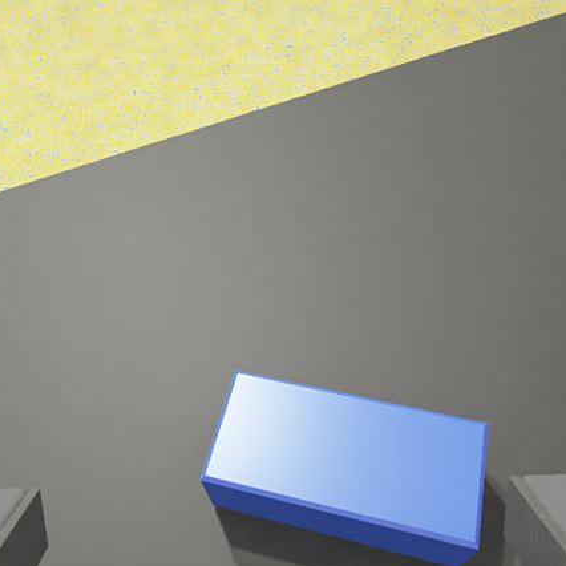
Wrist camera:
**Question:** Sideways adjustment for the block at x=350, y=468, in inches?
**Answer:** Right by 0.9 inches

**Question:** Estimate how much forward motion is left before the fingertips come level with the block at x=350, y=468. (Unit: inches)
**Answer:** 1.8 inches

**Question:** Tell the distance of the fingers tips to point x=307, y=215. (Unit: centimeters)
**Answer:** 16.5 centimeters

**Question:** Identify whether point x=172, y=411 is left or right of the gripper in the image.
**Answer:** Left

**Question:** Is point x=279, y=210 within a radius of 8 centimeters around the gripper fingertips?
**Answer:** No

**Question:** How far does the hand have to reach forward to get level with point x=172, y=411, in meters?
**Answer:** 0.092 meters

